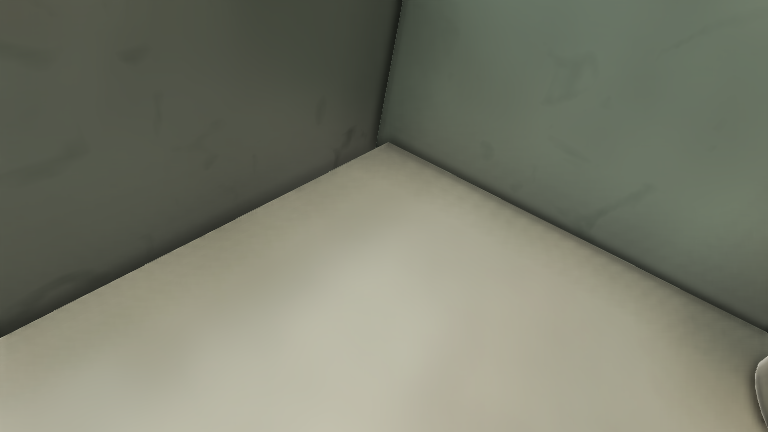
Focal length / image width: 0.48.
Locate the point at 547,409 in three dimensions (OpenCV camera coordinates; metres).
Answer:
(0.056, 0.066, 0.128)

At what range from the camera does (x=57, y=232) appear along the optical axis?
126 mm

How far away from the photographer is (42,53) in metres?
0.101

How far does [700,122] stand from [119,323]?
0.237m

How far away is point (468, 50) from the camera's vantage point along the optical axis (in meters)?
0.204

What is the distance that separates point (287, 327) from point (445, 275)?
72 mm

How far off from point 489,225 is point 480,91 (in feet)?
0.244

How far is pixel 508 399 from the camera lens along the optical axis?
0.422ft

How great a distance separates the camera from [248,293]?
143 millimetres

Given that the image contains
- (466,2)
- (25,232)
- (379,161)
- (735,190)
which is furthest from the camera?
(379,161)

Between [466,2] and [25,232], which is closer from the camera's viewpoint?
[25,232]

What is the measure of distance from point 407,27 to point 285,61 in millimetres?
85

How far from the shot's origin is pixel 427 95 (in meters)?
0.229

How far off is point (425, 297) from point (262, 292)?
0.065 meters

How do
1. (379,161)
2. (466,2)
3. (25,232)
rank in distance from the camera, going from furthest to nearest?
(379,161)
(466,2)
(25,232)

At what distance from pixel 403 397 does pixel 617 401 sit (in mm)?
79

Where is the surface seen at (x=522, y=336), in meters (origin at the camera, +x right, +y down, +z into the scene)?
(0.055, 0.048, 0.151)

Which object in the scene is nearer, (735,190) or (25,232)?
(25,232)

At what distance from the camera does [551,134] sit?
198 millimetres

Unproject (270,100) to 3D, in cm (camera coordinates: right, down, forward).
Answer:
(-5.2, -5.3, 17.3)

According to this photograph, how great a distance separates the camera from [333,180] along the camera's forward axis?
212 mm

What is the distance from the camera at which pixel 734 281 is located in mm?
178

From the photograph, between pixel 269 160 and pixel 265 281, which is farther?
pixel 269 160
